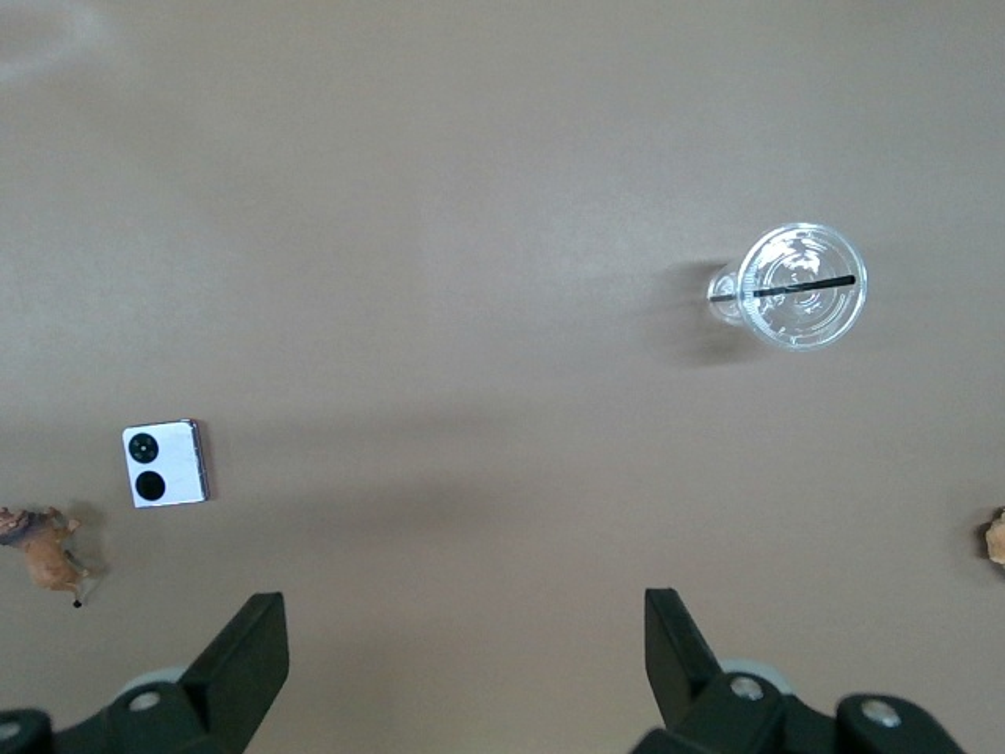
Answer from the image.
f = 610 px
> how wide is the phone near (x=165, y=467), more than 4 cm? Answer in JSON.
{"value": true}
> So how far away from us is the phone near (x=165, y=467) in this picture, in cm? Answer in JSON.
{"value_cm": 62.5}
